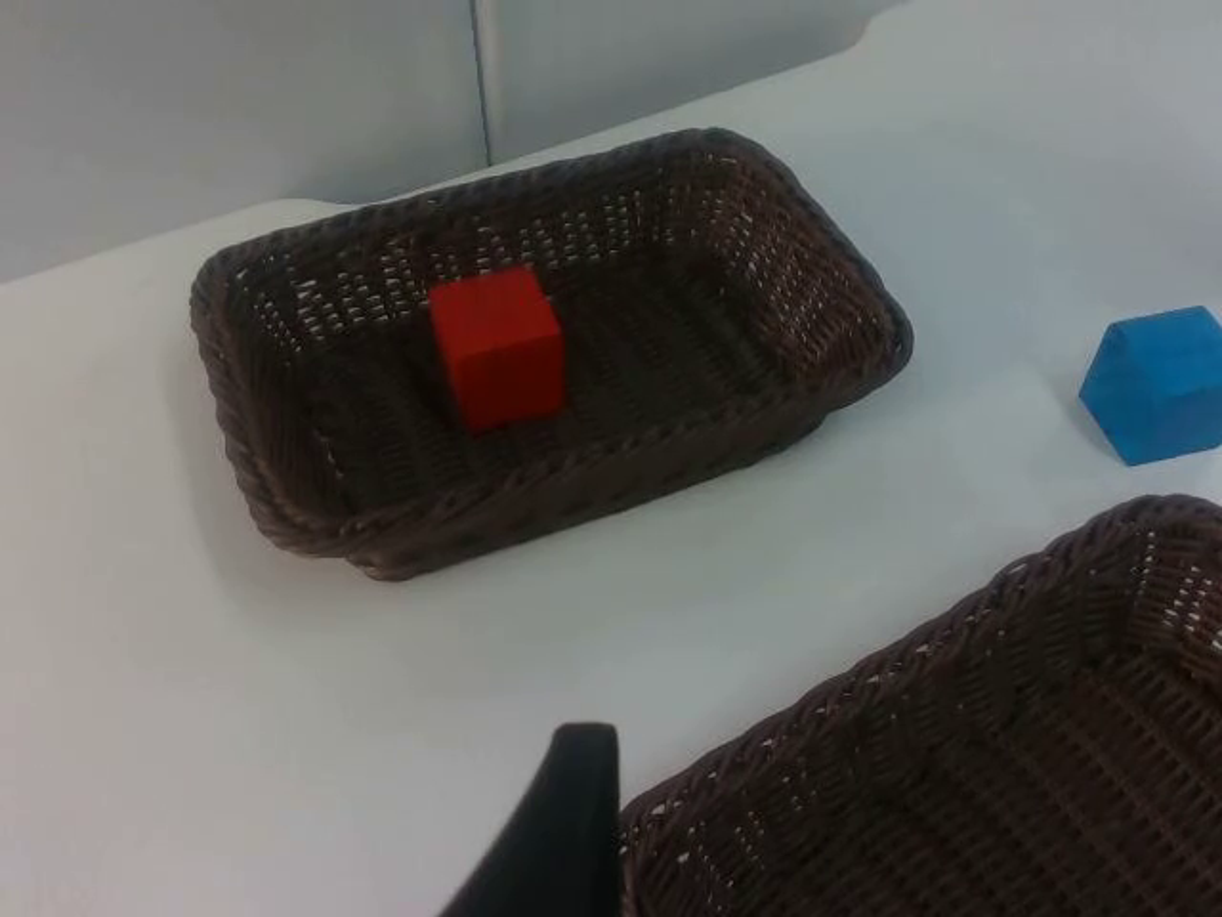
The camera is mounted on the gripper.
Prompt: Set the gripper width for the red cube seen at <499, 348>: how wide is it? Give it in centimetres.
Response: 5.2 centimetres

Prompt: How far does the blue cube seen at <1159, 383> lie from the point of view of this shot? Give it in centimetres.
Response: 52.4 centimetres

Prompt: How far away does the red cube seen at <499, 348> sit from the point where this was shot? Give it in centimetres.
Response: 50.7 centimetres

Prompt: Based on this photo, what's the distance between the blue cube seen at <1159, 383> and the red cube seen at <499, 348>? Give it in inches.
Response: 11.5 inches

